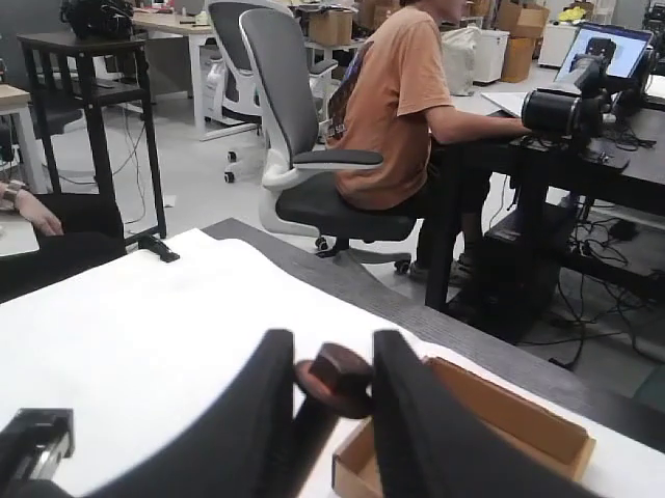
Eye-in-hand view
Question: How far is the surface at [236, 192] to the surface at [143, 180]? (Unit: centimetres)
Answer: approx. 46.6 cm

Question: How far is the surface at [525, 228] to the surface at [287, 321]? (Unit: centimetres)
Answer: approx. 124.7 cm

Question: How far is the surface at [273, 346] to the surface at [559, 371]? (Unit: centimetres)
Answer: approx. 51.9 cm

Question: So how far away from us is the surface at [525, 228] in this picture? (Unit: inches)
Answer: approx. 64.7 in

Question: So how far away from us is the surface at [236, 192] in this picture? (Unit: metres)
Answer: approx. 2.662 m

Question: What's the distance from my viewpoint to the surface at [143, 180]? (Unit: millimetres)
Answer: approx. 2614 mm

